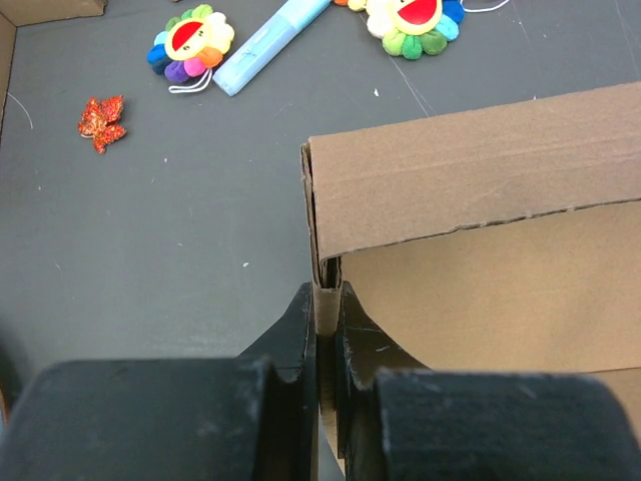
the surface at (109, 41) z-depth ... 33.2 centimeters
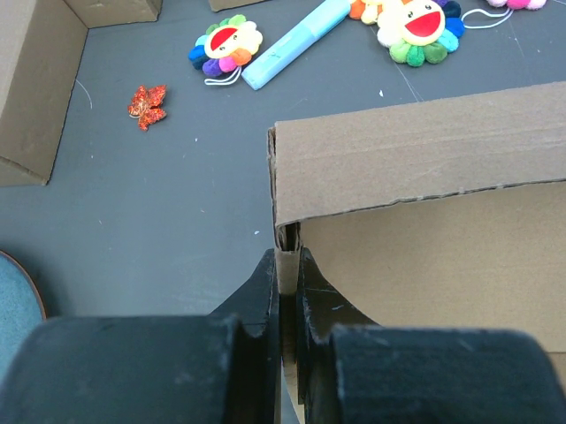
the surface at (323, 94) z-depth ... 30.5 centimeters
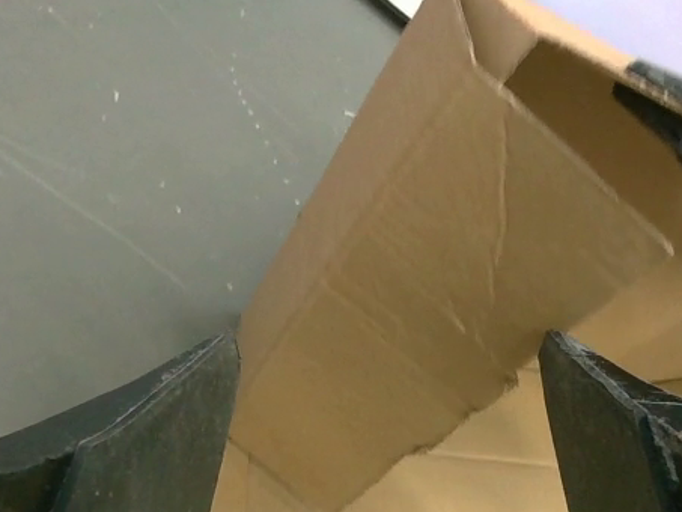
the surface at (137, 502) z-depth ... 9.4 centimeters
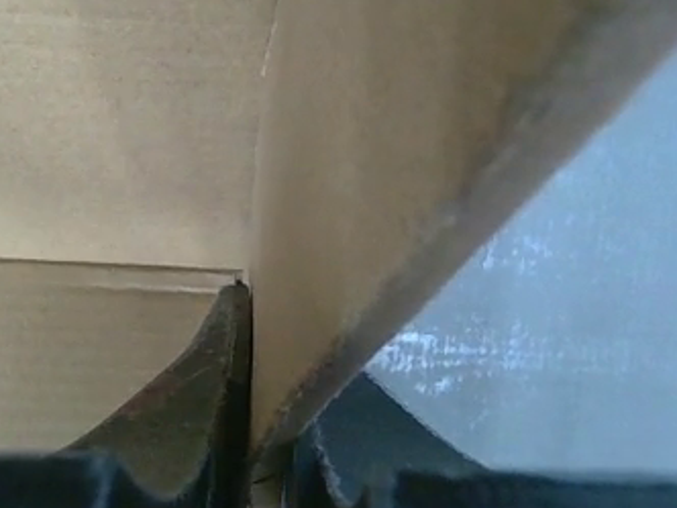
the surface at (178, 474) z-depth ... 6.9 centimeters
